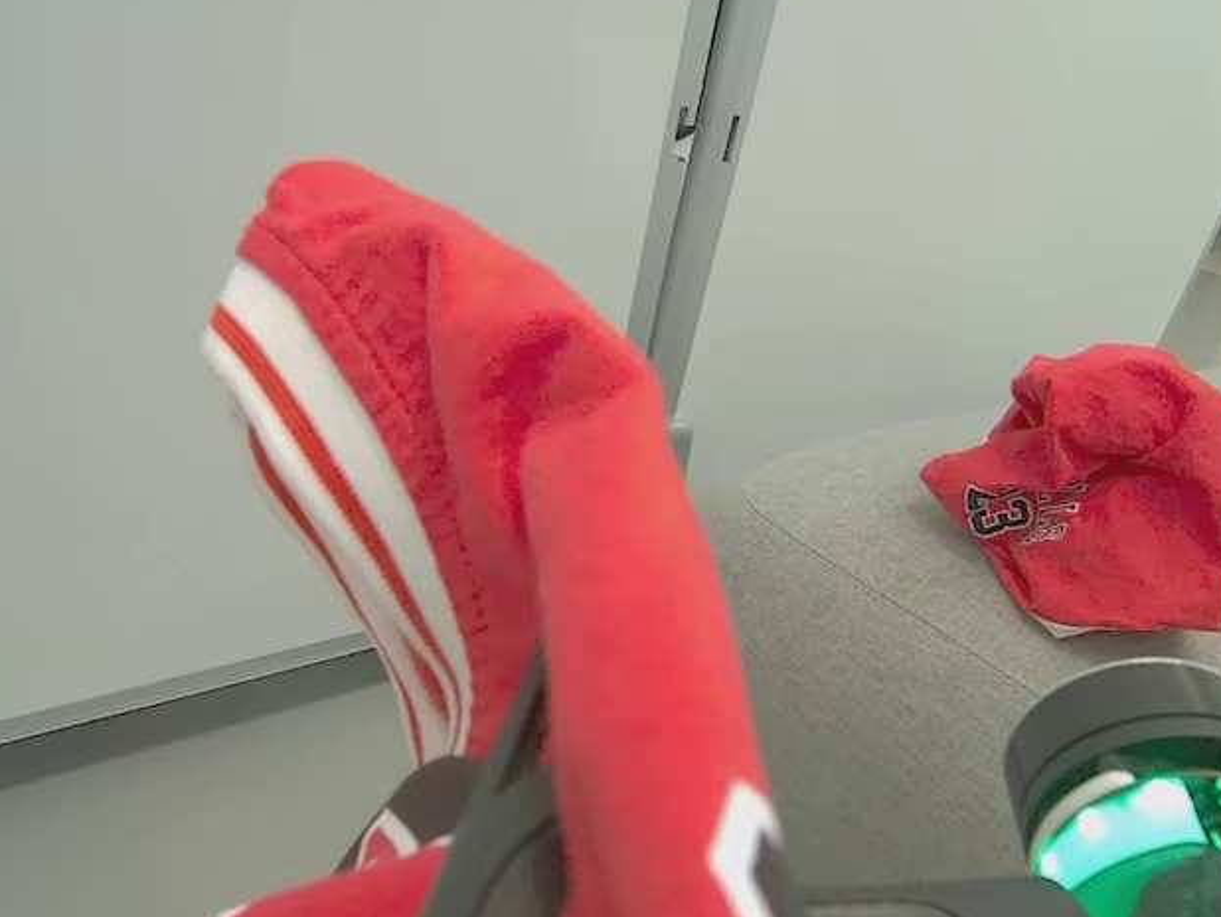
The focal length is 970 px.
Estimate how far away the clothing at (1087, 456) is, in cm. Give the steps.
True size ≈ 12.9 cm
Edges: (1085, 351), (1092, 627)
Size in the image = √((1092 - 1085)² + (627 - 351)²) = 276 px
Distance = focal length · true size / size in the image = 970 · 12.9 / 276 = 45.3 cm
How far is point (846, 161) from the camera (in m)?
0.834
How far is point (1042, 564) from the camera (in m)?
0.469
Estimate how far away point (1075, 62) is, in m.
0.939
